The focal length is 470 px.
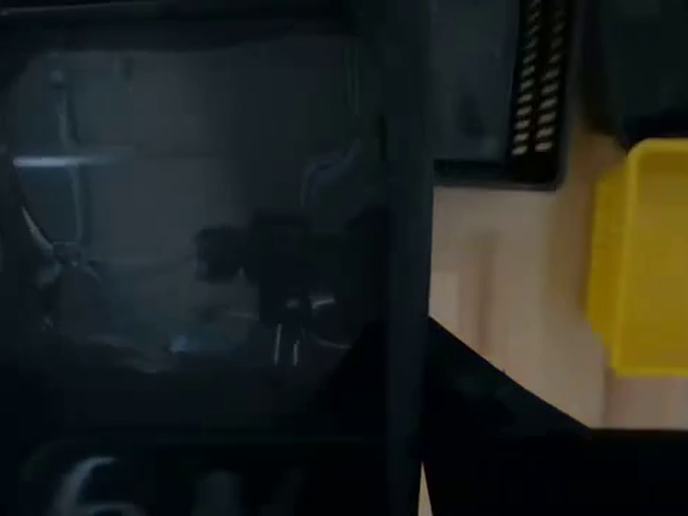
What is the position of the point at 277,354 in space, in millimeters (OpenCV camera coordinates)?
(-22, 32, 154)

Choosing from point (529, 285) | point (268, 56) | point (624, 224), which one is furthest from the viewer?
point (529, 285)

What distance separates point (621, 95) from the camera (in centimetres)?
25.7

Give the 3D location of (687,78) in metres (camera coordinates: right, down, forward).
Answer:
(0.196, -0.103, 0.253)

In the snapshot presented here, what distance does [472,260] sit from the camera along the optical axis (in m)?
0.28

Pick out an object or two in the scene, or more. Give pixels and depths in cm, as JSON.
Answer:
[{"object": "held basket", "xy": [192, 258], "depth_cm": 15.7}]

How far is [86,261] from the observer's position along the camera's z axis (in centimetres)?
16.3

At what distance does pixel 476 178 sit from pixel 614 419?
19.1 centimetres

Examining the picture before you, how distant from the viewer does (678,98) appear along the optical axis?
0.26 m

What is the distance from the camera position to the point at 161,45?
0.509 feet

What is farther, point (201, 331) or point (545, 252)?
point (545, 252)

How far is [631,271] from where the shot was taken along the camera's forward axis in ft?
0.87

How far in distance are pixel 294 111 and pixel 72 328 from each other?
0.11m

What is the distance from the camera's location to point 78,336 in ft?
0.54

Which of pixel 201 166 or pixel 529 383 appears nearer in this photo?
pixel 201 166

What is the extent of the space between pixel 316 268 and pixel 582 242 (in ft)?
0.64

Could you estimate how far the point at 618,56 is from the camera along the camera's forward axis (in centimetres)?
25.5

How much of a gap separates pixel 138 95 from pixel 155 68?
0.01m
